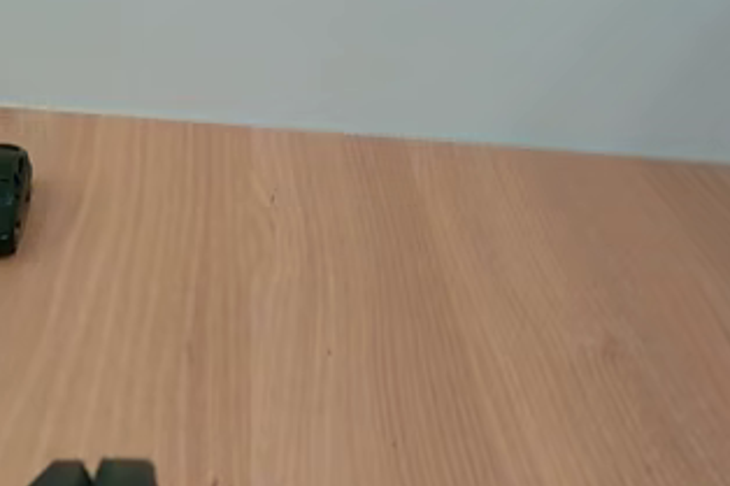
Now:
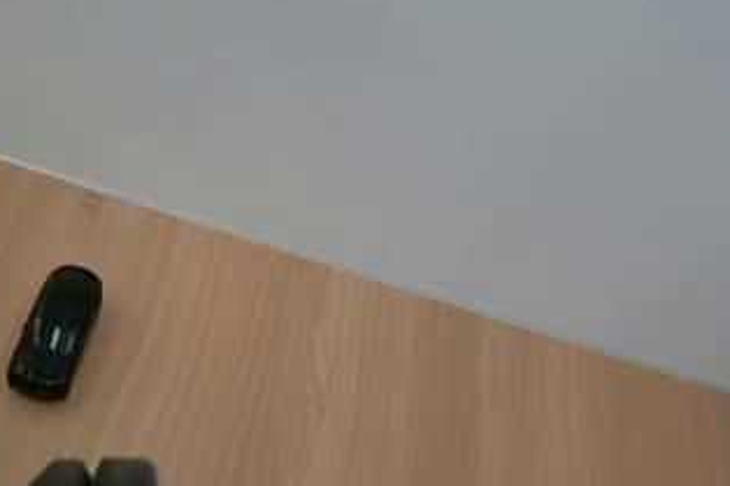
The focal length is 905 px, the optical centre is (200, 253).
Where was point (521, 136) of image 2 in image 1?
out of view
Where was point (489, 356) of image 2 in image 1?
[420, 165]
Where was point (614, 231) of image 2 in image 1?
[500, 11]
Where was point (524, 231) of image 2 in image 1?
[419, 35]
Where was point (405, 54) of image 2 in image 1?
out of view
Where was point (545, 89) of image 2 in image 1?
out of view
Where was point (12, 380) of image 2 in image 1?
out of view
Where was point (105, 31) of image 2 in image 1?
out of view
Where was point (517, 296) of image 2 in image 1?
[431, 109]
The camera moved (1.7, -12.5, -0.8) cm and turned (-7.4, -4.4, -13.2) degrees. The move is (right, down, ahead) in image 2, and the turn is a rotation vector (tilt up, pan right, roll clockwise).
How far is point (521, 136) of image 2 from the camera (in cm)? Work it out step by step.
In image 1: out of view, so can't triangulate
Estimated depth ≈ 40.6 cm
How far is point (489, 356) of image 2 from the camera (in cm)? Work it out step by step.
In image 1: (420, 165)
Lens distortion: small
Corrected for the turn = (420, 165) rotated by (7.4, 4.4, 13.2) degrees = (528, 106)
Parallax in y = 106 - 356 = -250 px
Pixels from centre = 106 - 253 = -147 px
Depth = (focal length · move down - pixels from centre · move ahead) / parallax = (905 · (-12.5) - (-147) · (-0.8)) / (-250) = (-11312.5 - 117.6) / (-250) = -11430.1 / (-250) = 45.7 cm
